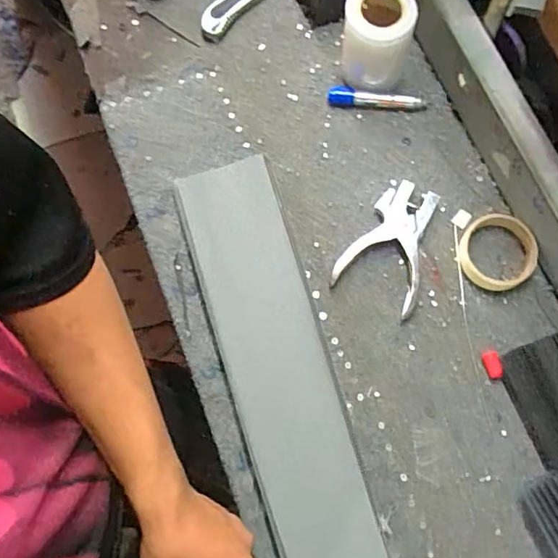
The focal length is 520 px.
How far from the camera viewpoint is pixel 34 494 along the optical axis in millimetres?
338

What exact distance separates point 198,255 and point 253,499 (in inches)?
10.66

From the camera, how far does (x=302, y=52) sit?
0.689m

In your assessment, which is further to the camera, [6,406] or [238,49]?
[238,49]

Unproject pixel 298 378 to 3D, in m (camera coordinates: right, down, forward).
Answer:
(0.022, 0.107, 0.560)

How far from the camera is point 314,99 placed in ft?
2.184

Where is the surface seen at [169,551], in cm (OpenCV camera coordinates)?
(-8.3, 20.9, 40.9)

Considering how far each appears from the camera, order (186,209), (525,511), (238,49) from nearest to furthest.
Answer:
(525,511) → (186,209) → (238,49)

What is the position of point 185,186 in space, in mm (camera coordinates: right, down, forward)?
(-106, -108, 631)

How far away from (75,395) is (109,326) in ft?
0.184

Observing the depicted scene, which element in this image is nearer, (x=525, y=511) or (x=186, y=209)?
(x=525, y=511)

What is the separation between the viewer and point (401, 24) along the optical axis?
0.567 m

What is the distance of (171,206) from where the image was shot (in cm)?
63.4

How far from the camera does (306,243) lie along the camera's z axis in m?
0.611

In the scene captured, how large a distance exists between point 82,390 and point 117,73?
1.473 ft

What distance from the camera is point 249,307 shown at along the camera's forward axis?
0.588m

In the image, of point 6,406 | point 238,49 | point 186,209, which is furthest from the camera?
point 238,49

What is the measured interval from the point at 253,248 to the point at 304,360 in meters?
0.139

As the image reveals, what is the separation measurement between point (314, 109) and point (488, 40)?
219 mm

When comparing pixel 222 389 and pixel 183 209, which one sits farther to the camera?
pixel 183 209

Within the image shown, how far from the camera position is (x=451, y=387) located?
551 millimetres

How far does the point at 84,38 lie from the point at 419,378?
59.9 cm

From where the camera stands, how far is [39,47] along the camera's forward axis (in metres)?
1.925
